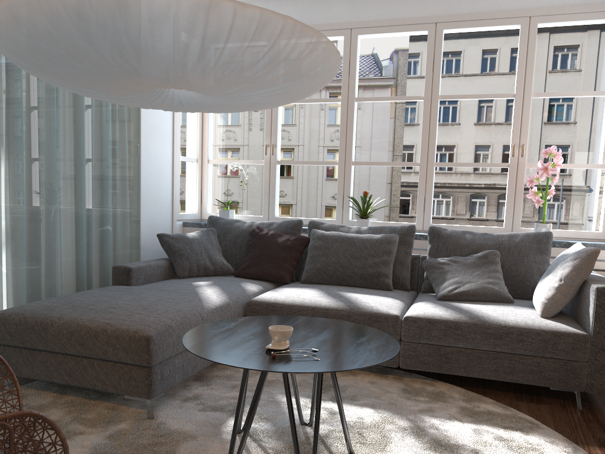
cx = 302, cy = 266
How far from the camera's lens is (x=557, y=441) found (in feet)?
7.50

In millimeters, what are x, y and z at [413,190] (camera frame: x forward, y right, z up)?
(58591, 12423, 8547)

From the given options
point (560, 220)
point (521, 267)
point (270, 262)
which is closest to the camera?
point (521, 267)

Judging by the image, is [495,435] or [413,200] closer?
[495,435]

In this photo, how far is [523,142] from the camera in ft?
13.2

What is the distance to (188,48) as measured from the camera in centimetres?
177

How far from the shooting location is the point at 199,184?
16.1ft

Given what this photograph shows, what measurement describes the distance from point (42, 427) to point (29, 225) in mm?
2031

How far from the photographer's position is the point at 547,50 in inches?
1998

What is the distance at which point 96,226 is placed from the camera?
360cm

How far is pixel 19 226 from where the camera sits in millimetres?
2992

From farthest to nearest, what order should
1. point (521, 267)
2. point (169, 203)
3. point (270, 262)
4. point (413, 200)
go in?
1. point (413, 200)
2. point (169, 203)
3. point (270, 262)
4. point (521, 267)

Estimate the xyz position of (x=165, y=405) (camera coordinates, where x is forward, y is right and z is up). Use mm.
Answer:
(2525, -661, -671)

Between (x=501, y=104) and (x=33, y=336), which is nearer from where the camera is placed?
(x=33, y=336)

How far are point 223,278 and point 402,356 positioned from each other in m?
1.50

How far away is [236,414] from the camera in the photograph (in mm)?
2006

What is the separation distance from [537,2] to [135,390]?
3901 millimetres

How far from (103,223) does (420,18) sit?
9.59 feet

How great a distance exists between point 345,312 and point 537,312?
1.10m

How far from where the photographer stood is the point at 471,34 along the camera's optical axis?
54.0 meters

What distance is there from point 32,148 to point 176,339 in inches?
59.7

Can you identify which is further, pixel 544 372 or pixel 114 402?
pixel 544 372

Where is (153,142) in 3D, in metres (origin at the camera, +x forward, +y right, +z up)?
(4.16, -1.19, 0.98)
